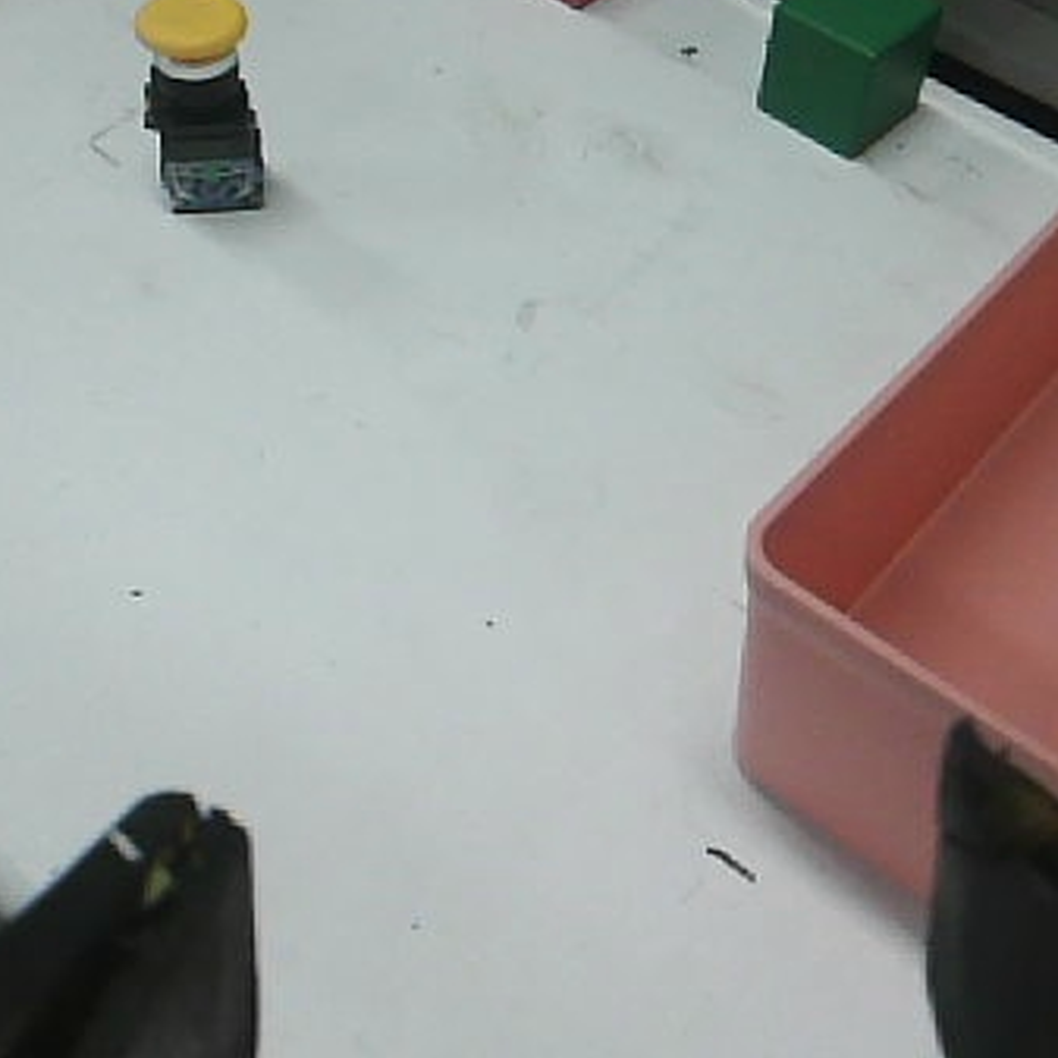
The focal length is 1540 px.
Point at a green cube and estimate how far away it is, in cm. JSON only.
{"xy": [852, 36], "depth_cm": 58.9}
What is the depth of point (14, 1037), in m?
0.08
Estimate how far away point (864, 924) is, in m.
0.42
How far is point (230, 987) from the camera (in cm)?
11.0
